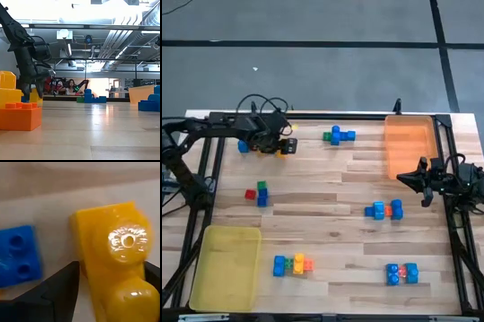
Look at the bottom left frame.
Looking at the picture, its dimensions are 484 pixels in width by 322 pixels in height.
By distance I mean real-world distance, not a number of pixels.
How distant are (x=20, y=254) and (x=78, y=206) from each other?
49 millimetres

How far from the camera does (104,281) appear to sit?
0.08 m

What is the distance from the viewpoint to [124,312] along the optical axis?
0.215ft

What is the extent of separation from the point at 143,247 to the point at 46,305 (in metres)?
0.05

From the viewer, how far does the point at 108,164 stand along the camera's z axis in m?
0.11

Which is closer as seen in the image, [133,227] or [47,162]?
[133,227]

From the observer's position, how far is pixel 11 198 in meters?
0.11

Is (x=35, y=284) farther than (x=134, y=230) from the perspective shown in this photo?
Yes

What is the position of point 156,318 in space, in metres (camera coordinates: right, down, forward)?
(0.034, 0.034, 0.068)

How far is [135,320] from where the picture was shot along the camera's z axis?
66mm

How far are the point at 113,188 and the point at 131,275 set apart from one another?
0.219 feet

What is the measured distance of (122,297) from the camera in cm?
6.7

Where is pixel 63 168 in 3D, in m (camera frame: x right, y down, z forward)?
(-0.011, -0.049, 0.108)

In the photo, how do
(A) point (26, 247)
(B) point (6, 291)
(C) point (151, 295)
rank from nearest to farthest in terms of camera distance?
(C) point (151, 295) < (A) point (26, 247) < (B) point (6, 291)

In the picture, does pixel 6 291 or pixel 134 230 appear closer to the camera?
pixel 134 230

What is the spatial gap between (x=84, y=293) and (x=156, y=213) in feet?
0.27

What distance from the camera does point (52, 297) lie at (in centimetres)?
6.2

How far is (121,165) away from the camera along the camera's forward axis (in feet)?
0.37

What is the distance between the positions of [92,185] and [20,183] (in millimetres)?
47

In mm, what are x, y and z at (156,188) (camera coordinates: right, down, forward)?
(59, -41, 119)

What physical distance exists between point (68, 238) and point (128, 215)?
0.167ft

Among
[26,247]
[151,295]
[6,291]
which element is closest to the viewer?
[151,295]

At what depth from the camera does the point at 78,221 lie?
0.08 m
